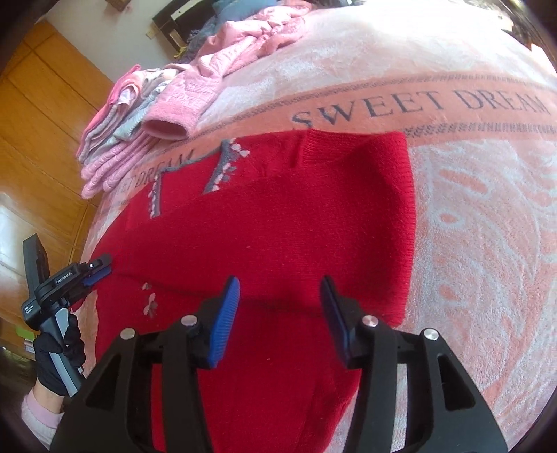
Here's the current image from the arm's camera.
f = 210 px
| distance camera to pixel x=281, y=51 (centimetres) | 38.6 |
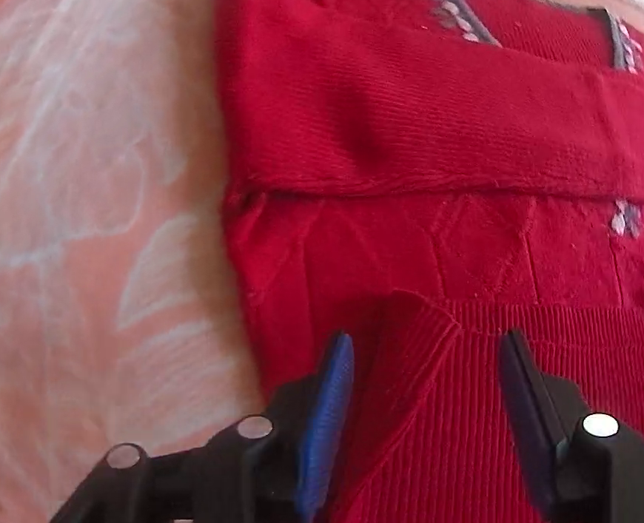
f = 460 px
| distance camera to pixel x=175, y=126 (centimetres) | 20.7 |
